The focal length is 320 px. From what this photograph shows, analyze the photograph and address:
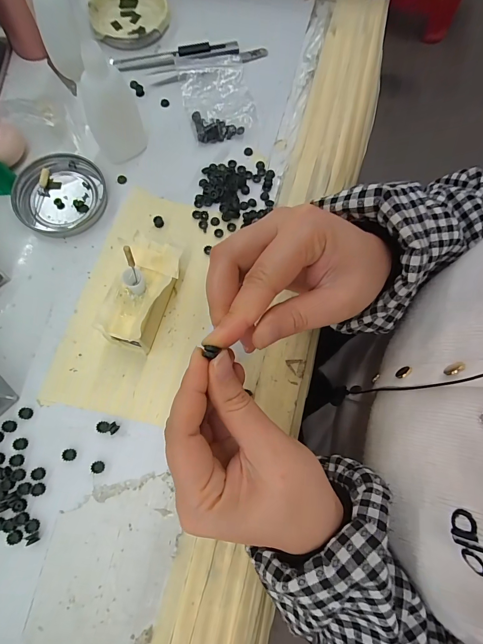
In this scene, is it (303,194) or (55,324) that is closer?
(55,324)

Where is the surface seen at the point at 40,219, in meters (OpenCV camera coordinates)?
(-0.179, -0.087, 0.287)

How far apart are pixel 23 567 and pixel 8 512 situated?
0.039 m

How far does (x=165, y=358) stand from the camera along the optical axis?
0.252m

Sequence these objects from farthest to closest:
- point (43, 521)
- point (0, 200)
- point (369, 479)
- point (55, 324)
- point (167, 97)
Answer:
point (167, 97) → point (0, 200) → point (55, 324) → point (43, 521) → point (369, 479)

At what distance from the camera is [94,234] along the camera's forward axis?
28.5 centimetres

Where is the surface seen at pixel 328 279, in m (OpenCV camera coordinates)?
(0.048, -0.021, 0.185)

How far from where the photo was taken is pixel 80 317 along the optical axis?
260 mm

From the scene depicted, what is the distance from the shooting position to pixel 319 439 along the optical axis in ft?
1.123

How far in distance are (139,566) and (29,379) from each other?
0.534ft

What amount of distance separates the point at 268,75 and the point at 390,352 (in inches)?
12.05

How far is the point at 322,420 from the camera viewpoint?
13.66 inches

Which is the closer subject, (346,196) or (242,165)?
(346,196)

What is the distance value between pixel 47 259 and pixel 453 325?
313 mm

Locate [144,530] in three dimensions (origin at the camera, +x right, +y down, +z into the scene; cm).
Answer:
(-7.0, 15.1, 20.9)

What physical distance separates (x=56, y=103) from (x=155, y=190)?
128mm

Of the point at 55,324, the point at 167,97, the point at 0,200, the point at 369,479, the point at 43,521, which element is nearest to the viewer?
the point at 369,479

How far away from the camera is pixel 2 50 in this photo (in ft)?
1.134

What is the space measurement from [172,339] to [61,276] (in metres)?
0.111

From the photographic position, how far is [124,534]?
207mm

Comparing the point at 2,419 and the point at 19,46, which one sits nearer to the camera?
the point at 2,419

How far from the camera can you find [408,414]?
206 mm

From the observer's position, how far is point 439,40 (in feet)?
5.288
